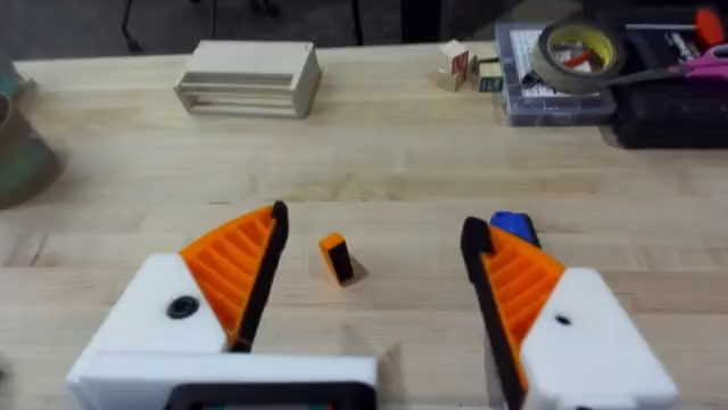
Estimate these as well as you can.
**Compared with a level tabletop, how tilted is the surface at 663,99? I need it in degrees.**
10 deg

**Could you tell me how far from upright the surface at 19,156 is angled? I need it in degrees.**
5 deg

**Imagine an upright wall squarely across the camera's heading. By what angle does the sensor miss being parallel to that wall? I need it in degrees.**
56 deg

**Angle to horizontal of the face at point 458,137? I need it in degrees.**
0 deg

